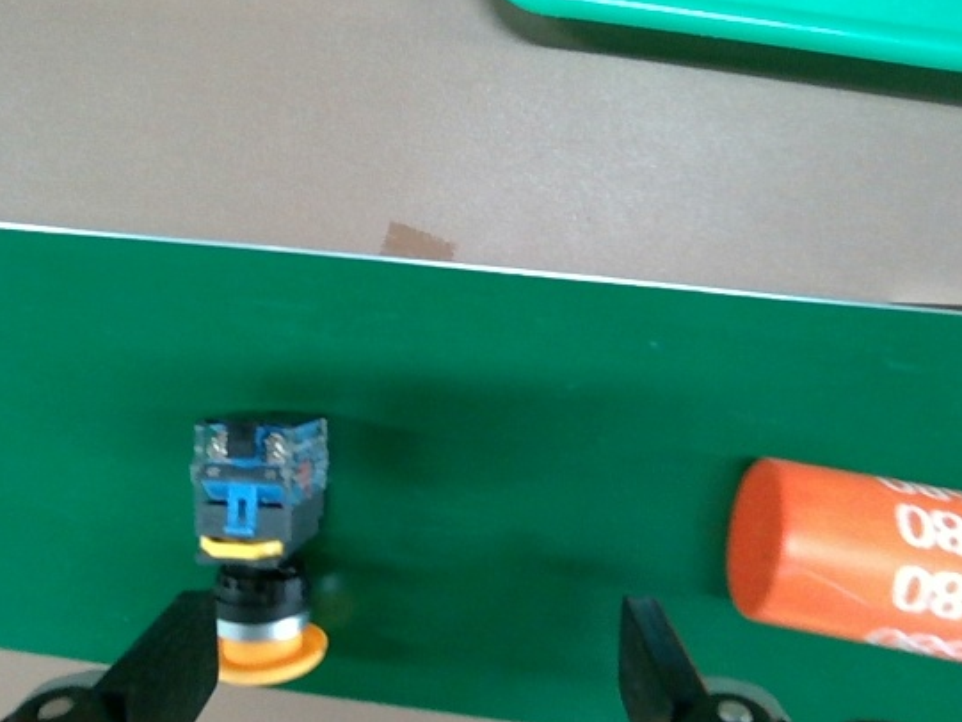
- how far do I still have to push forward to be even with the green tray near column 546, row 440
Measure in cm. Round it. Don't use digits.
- six centimetres
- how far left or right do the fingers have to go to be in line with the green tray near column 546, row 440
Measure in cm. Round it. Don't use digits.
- four centimetres right
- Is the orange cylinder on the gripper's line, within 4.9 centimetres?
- no
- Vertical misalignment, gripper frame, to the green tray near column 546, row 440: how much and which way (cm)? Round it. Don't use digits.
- three centimetres up
